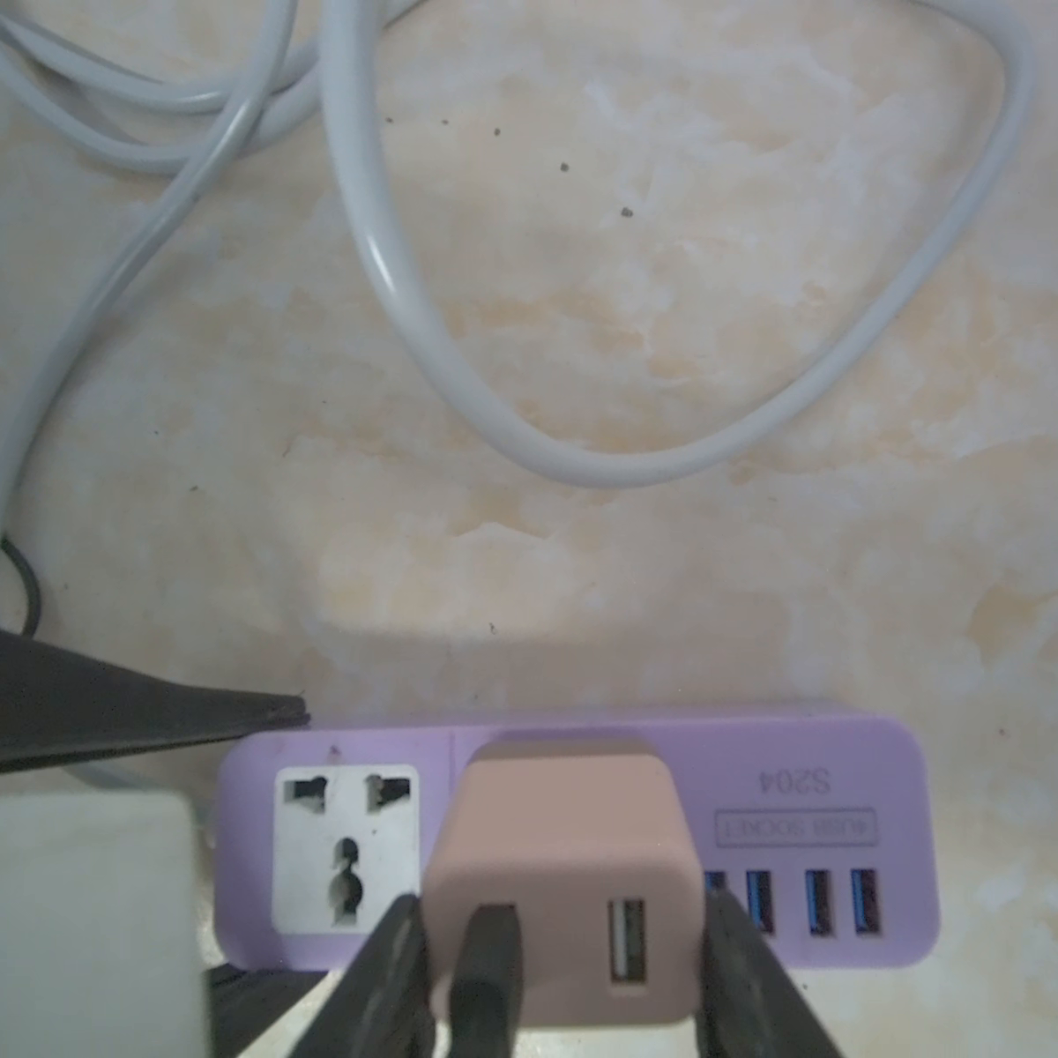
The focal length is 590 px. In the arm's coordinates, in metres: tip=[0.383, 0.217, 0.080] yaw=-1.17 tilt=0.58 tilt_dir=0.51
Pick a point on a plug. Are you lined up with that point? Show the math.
Plug: at (562, 839)
Spot straight below the gripper: (567, 892)
Offset right in the image ≈ 0.000 m
Offset up in the image ≈ 0.012 m
Image right, in the arm's axes = (cos(yaw), sin(yaw)) = (cos(-1.17), sin(-1.17)) = (0.390, -0.921)
Image up, in the arm's axes = (-sin(yaw), cos(yaw)) = (0.921, 0.390)
Move = offset right × image right + offset up × image up = 0.000 × (0.390, -0.921) + 0.012 × (0.921, 0.390) = (0.011, 0.005) m
New position = tip + move = (0.383, 0.217) + (0.011, 0.005) = (0.394, 0.222) m
Distance to move = √(0.011² + 0.005²) = 0.012 m
Lined up (within 0.02 m)? 0.012 < 0.02, so yes
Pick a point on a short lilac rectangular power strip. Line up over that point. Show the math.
Short lilac rectangular power strip: at (803, 791)
Spot straight below the gripper: (567, 892)
Offset right in the image ≈ 0.046 m
Offset up in the image ≈ 0.009 m
Image right, in the arm's axes = (cos(yaw), sin(yaw)) = (cos(-1.17), sin(-1.17)) = (0.390, -0.921)
Image up, in the arm's axes = (-sin(yaw), cos(yaw)) = (0.921, 0.390)
Move = offset right × image right + offset up × image up = 0.046 × (0.390, -0.921) + 0.009 × (0.921, 0.390) = (0.026, -0.039) m
New position = tip + move = (0.383, 0.217) + (0.026, -0.039) = (0.409, 0.178) m
Distance to move = √(0.026² + (-0.039)²) = 0.047 m
Lined up already (within 0.02 m)? 0.047 ≥ 0.02, so no
